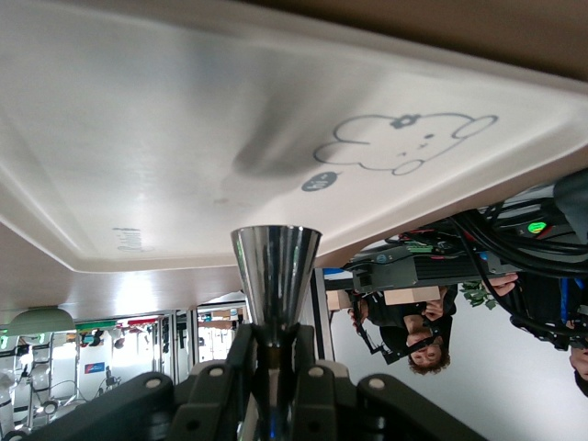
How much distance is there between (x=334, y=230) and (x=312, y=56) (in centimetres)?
22.6

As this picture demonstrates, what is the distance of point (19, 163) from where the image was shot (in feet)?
0.412

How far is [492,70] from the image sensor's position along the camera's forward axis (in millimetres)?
102

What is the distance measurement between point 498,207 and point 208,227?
24.4cm

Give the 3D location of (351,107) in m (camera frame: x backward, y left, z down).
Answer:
(-0.117, -0.018, -0.038)

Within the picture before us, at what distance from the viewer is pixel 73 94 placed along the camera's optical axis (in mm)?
93

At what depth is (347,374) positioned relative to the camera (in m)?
0.128

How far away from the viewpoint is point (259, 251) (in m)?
0.140

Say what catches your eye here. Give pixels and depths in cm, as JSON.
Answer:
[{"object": "tray", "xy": [138, 138], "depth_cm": 12.0}, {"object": "shiny metal measuring cup", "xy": [276, 267], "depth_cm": 14.0}]

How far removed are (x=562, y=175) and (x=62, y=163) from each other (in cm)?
29.9

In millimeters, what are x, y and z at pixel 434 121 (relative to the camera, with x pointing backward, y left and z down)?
(-133, -51, -39)

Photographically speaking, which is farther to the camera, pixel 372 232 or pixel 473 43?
pixel 372 232

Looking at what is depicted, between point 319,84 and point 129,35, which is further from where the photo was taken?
point 319,84

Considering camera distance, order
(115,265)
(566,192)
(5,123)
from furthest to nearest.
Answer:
(115,265), (566,192), (5,123)

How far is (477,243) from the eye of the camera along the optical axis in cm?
31.8

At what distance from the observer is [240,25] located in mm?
73

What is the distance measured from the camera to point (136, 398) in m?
0.102

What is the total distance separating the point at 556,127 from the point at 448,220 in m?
0.189
